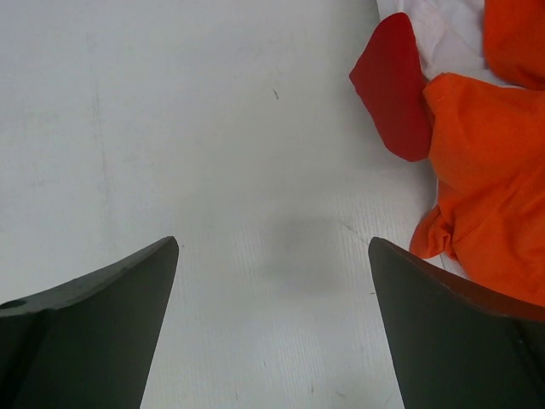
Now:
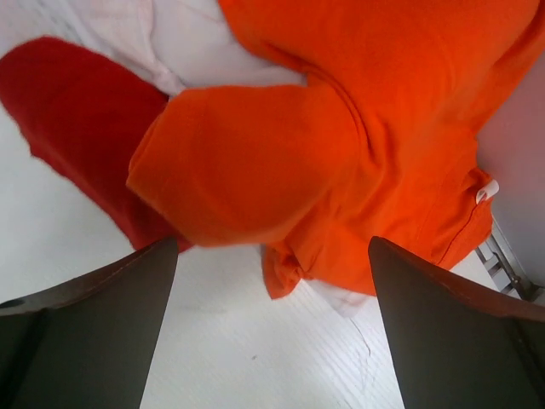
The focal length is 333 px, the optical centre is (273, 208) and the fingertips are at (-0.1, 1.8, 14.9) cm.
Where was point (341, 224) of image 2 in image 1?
[501, 217]
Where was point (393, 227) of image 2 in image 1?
[537, 252]
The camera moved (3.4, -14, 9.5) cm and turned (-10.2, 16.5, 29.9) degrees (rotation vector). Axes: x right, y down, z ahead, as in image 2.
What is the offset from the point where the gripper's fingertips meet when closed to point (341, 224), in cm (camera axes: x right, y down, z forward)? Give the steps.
Match in image 1: (501, 217)
Lens distortion: small
Without the rotation = (501, 217) rotated by (10.2, -16.5, -29.9) degrees = (353, 81)
Shift in y = 81 - 224 = -143 px
Pixels from centre = 81 - 208 = -127 px
Depth = (focal length * move down - pixels from centre * move ahead) / shift = (333 * (-14) - (-127) * 9.5) / (-143) = (-4662 - (-1206.5)) / (-143) = -3455.5 / (-143) = 24.2 cm
Right of the camera = (x - centre x) * depth / focal length = (341 - 273) * 24.2 / 333 = 4.9 cm
Down from the camera = (y - centre y) * depth / focal length = (224 - 208) * 24.2 / 333 = 1.2 cm
Offset = (right, down, depth) - fingertips = (4.9, 1.2, 24.2) - (-0.1, 1.8, 14.9) = (5.0, -0.6, 9.3) cm
Between the fingers? no
